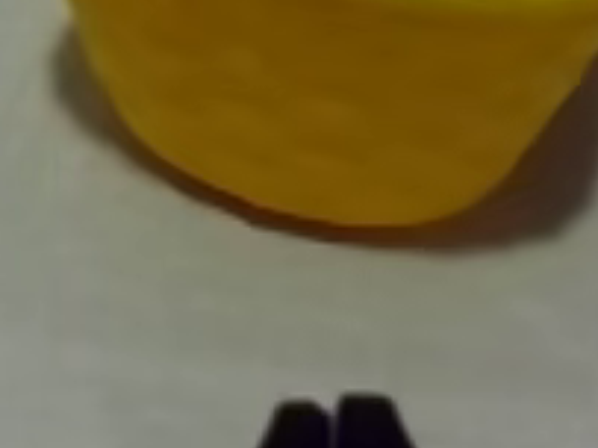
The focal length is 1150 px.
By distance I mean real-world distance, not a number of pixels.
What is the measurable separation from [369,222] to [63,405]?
0.345 ft

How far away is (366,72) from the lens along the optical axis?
0.29 meters

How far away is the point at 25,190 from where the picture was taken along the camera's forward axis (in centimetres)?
35.3

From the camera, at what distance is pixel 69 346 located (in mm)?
315

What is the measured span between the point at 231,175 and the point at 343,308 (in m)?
0.05

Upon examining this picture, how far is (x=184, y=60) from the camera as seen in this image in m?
0.30

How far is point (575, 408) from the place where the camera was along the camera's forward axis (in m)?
0.31

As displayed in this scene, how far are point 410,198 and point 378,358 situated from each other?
0.158ft

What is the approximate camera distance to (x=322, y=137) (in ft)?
1.02

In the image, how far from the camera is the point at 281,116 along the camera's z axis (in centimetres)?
30.9

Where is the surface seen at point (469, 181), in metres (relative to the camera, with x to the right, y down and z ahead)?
(0.050, -0.012, 0.332)

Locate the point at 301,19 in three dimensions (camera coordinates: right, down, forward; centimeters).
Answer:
(0.1, -5.0, 27.7)

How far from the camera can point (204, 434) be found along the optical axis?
30.0 cm

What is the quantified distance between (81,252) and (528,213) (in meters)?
0.14

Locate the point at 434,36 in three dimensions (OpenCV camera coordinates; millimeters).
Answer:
(33, -45, 274)

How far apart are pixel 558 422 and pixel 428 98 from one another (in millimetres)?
97

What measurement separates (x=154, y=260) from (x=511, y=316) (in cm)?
10.6

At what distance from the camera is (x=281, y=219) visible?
1.155 feet
